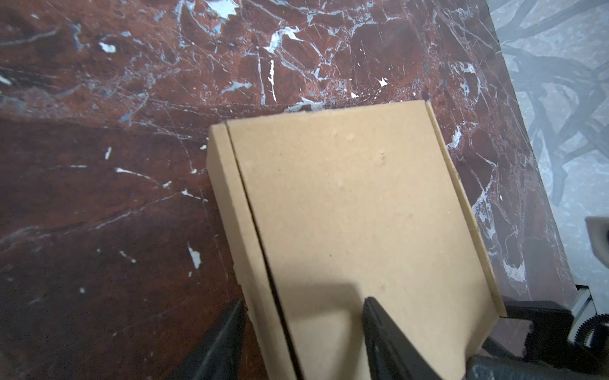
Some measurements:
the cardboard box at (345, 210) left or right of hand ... right
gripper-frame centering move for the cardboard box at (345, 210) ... 2.1 cm to the right, 3.2 cm up
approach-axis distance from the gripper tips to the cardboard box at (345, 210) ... 2.7 cm
